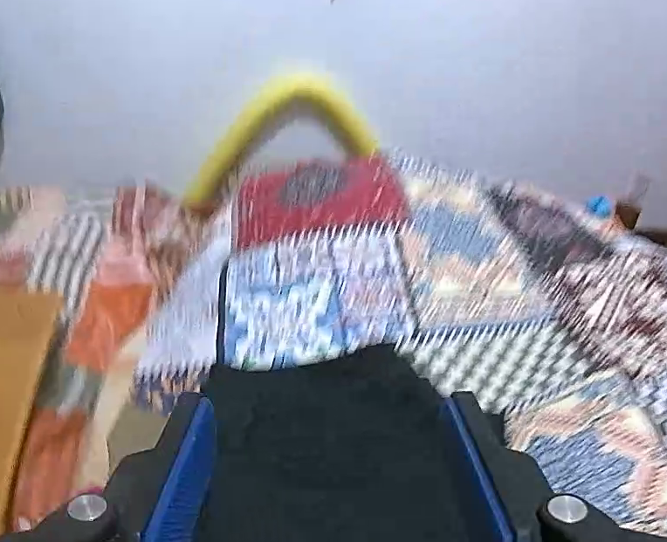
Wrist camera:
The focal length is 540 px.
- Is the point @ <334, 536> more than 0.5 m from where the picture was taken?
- No
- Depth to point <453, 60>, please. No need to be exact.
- About 1.4 m
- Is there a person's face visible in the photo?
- No, there isn't.
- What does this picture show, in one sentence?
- A gripper's two fingers with blue inner surfaces are over a dark cloth on a colorful patchwork cover, with a bent yellow tube against a pale wall behind.
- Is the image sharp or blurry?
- It is blurry, with visible motion blur.
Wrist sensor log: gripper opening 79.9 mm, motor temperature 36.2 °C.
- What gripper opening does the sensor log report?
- 79.9 mm
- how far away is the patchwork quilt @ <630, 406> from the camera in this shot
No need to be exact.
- About 0.5 m
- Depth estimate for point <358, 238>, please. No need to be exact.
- About 0.7 m
